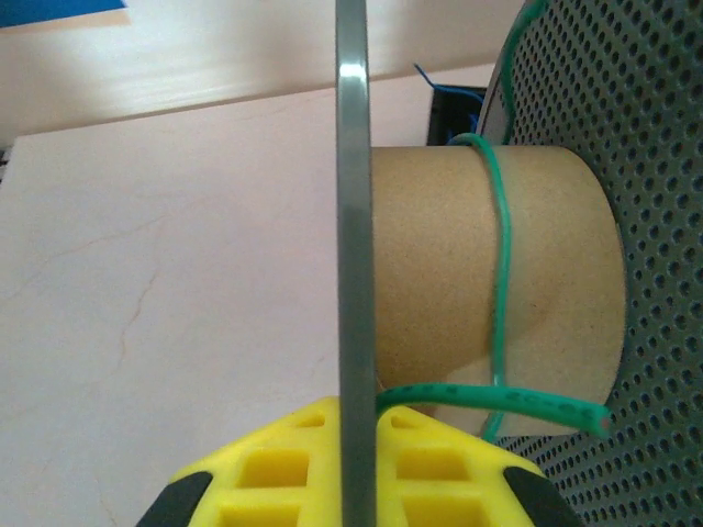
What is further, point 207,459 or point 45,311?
point 45,311

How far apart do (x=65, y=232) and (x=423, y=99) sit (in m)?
0.427

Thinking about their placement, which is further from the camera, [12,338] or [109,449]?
[12,338]

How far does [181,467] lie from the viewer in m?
0.352

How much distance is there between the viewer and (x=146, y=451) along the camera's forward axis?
0.360 m

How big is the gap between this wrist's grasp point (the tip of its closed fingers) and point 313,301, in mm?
312

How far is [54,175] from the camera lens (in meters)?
0.506

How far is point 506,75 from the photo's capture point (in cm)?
16.0

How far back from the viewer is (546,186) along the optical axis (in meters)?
0.111

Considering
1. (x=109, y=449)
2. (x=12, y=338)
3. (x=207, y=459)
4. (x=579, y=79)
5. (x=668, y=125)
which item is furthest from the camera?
(x=12, y=338)

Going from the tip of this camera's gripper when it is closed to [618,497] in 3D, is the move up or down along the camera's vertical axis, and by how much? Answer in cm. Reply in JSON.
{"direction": "down", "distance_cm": 2.4}

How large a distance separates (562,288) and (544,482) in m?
0.055

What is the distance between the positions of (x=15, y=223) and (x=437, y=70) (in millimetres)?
520

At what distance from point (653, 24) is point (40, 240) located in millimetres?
552

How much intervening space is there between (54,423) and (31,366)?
0.212 ft

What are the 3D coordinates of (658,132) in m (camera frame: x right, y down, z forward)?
(0.067, -0.029, 0.094)

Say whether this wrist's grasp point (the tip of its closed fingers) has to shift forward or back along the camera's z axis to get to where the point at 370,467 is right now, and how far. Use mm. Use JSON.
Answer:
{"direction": "back", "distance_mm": 39}

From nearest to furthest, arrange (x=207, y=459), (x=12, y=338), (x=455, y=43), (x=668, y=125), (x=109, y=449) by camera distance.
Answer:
(x=207, y=459), (x=668, y=125), (x=109, y=449), (x=12, y=338), (x=455, y=43)

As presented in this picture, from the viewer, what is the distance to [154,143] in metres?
0.511

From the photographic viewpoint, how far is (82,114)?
52.8cm

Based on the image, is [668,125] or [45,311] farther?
[45,311]

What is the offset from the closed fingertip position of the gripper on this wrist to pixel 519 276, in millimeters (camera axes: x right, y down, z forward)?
(38, -32, 10)

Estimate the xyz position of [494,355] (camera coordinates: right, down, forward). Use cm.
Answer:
(3.5, 2.3, 10.5)

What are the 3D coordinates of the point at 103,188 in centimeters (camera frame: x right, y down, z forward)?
(-28.4, -8.5, 49.0)

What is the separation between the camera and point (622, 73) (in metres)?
0.106

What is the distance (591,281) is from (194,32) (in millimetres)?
481

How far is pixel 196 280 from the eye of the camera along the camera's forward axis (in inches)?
16.78
